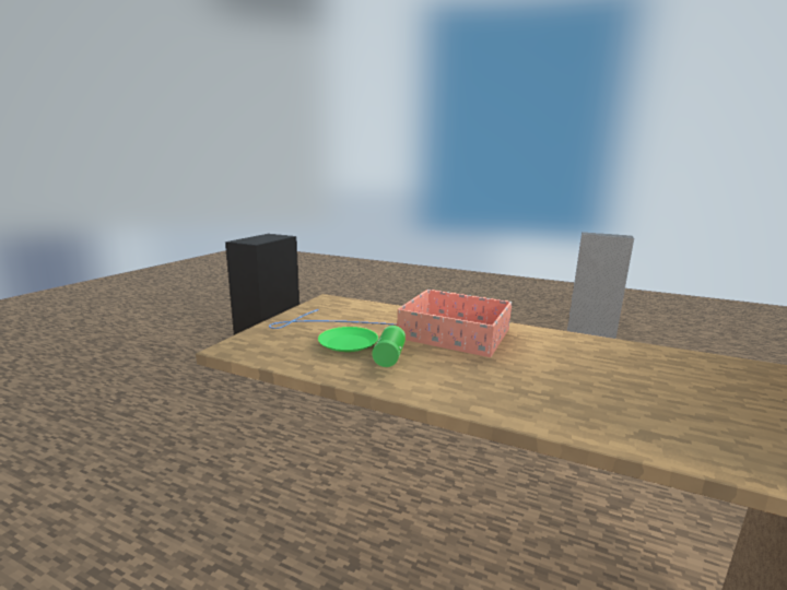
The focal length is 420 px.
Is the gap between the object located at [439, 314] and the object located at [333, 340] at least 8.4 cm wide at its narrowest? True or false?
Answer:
False
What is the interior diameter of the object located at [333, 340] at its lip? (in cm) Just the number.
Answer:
14.3
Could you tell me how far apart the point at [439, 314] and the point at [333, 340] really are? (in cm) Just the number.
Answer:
35.1
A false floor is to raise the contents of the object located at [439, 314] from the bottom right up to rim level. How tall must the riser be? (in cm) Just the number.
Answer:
7.5
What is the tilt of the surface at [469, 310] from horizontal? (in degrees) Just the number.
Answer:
90
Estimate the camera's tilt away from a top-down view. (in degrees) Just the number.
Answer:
73
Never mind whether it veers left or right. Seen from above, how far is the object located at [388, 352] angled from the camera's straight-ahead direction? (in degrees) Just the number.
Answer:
9
